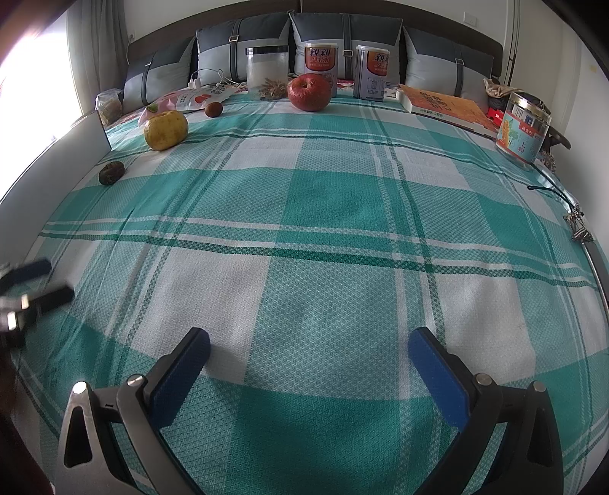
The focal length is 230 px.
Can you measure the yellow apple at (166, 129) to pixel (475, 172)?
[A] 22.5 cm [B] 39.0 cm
[B] 39.0 cm

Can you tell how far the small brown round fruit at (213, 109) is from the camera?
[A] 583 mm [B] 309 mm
[B] 309 mm

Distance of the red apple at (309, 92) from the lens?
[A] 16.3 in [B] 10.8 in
[B] 10.8 in

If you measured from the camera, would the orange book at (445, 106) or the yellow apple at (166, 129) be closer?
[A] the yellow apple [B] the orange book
[A] the yellow apple

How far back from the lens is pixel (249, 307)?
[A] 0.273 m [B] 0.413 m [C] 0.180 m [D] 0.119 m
[D] 0.119 m

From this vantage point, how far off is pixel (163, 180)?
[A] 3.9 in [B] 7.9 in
[B] 7.9 in

